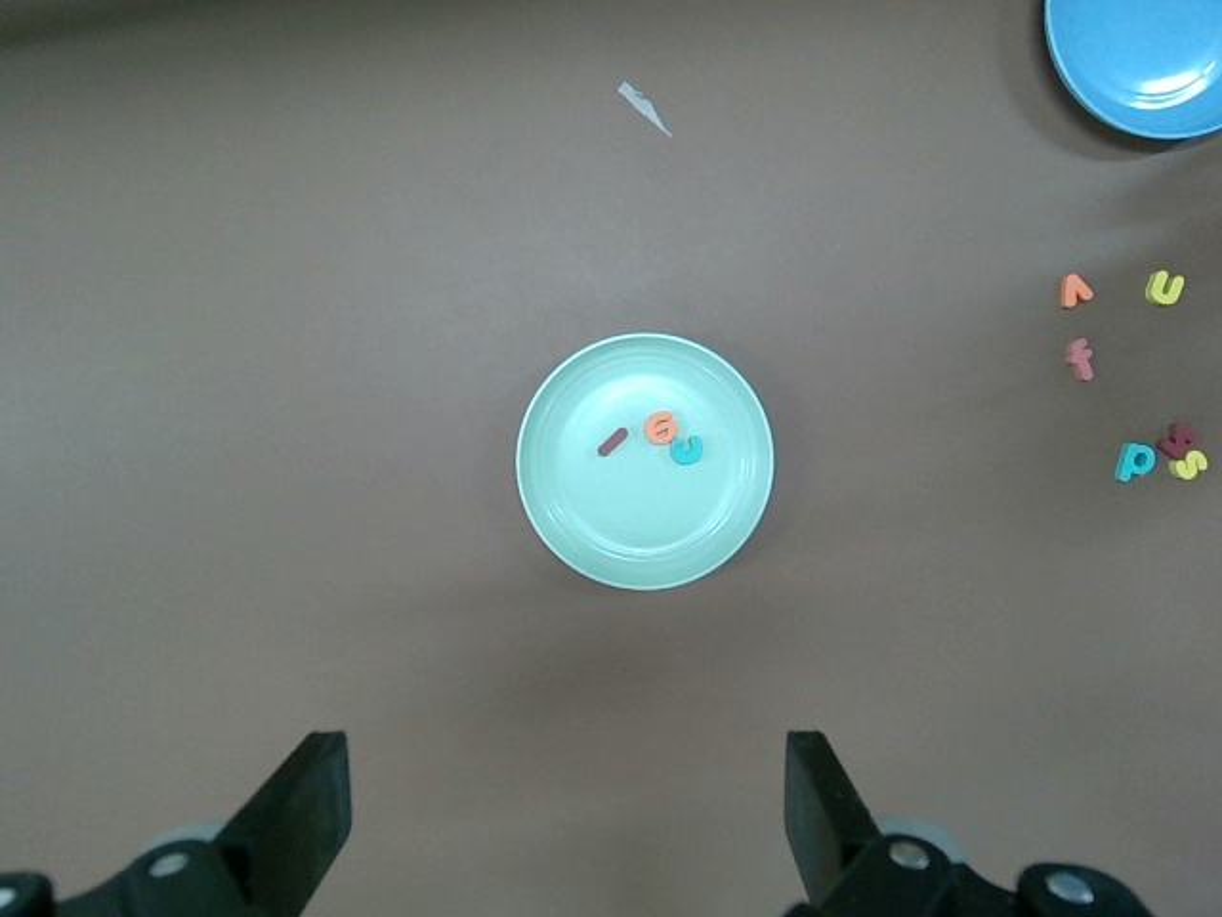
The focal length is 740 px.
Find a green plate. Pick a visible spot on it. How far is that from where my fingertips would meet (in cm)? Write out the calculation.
Where the fingertips would meet: at (570, 747), depth ≈ 16.4 cm
Green plate: at (594, 518), depth ≈ 58.7 cm
Ahead = object depth − fingertip depth = 58.7 − 16.4 = 42.3 cm
Right of the fingertips ≈ -0.7 cm
Down from the fingertips ≈ -2.1 cm
Total distance = √(ahead² + right² + down²) = √(42.3² + (-0.7)² + (-2.1)²) = 42.4 cm
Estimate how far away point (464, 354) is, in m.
0.58
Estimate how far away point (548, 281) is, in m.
0.58
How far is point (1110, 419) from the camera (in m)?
0.59
